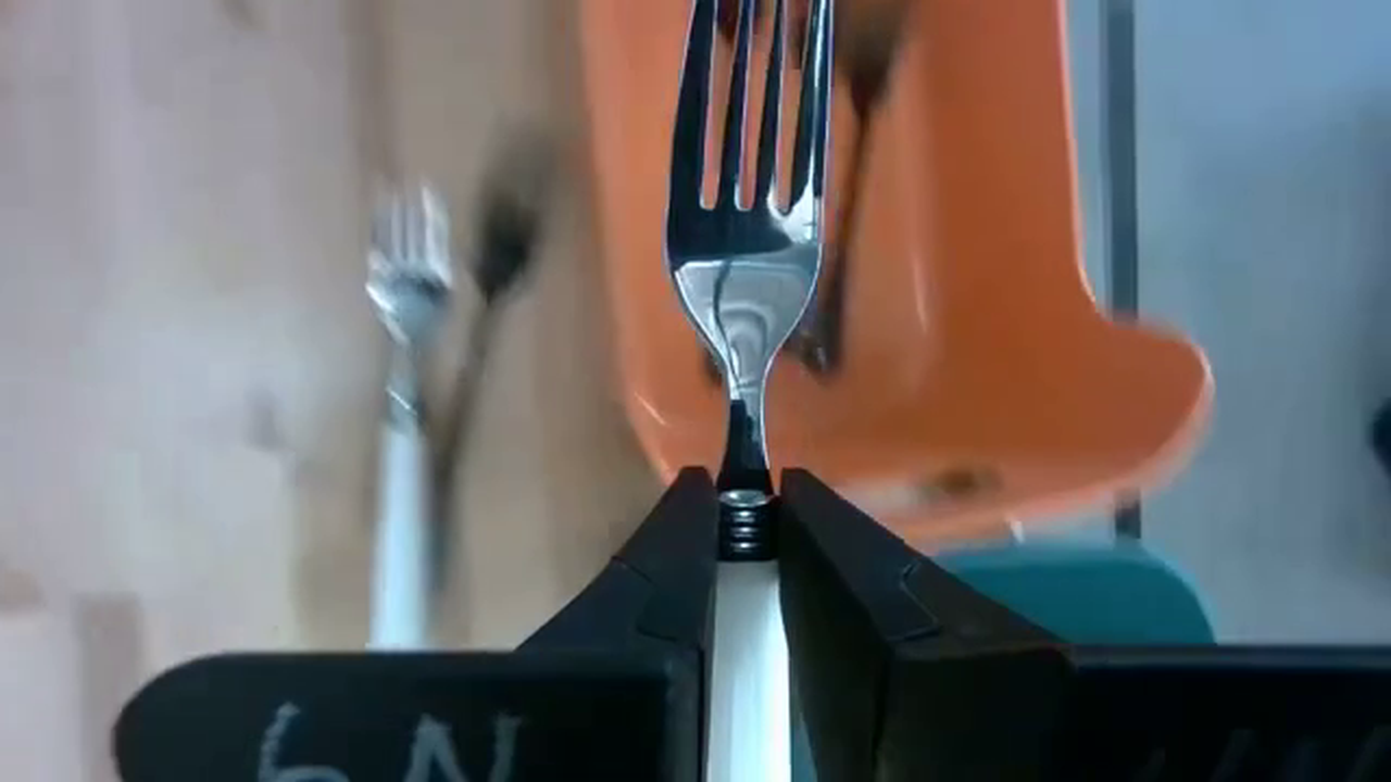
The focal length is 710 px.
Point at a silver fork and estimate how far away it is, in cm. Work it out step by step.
Pixel: (742, 250)
Opposite edges: (672, 274), (815, 282)
Size in the image = √((815 - 672)² + (282 - 274)²) = 143 px
Physical size ≈ 1.9 cm
Depth = focal length × physical size / size in the image = 710 × 1.9 / 143 = 9.4 cm
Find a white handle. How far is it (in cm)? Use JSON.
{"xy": [403, 500], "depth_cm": 25.1}
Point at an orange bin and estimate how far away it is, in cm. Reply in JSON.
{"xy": [1011, 409], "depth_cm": 26.2}
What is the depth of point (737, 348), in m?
0.10
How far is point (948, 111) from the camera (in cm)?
29.9
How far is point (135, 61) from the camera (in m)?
0.23
